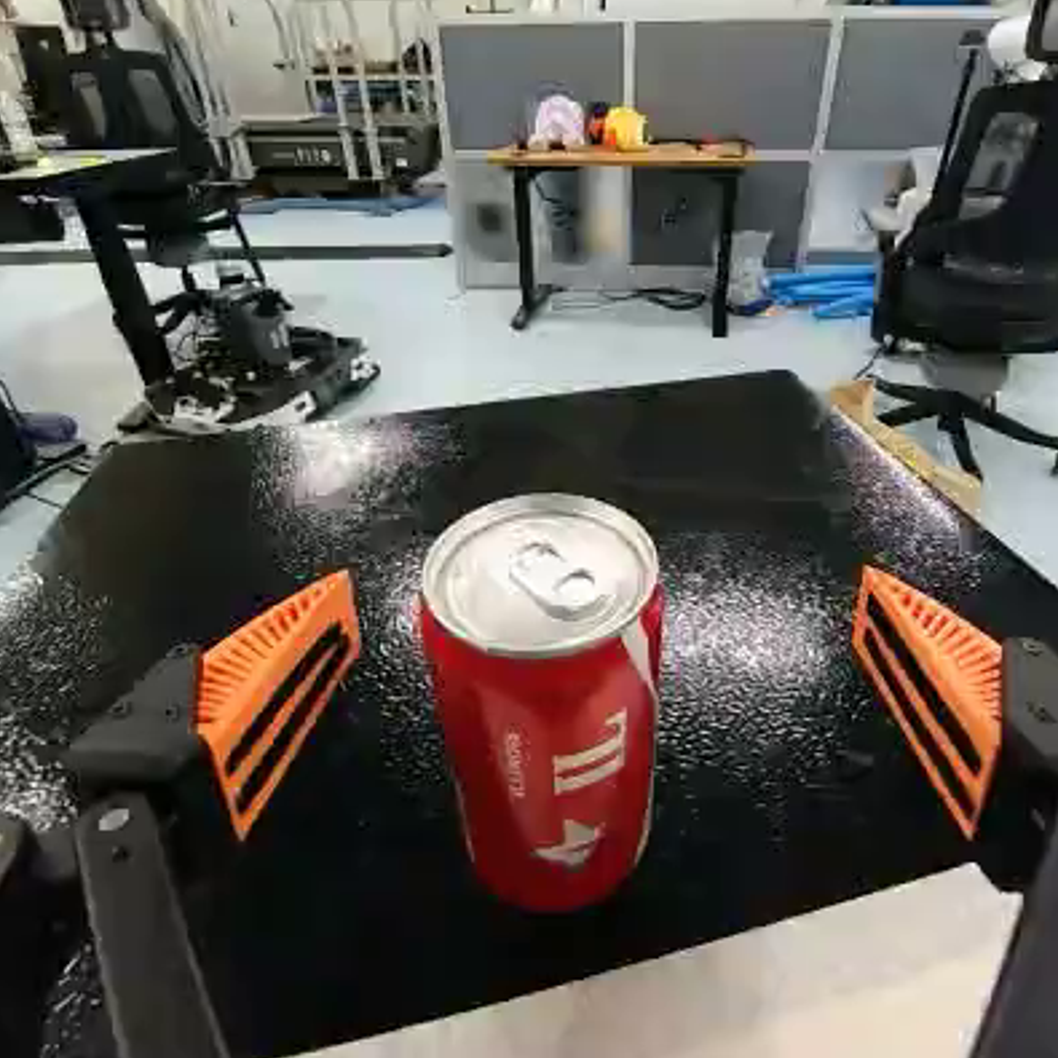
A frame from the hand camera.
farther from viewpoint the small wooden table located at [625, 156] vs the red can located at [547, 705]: the small wooden table
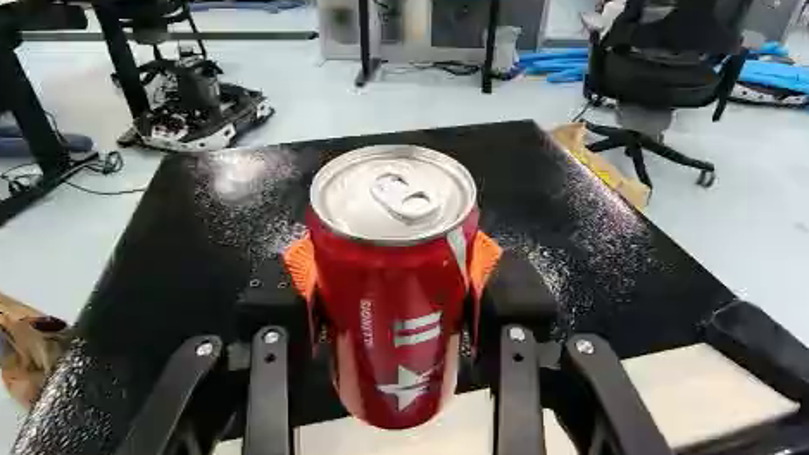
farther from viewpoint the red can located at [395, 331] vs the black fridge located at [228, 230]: the black fridge
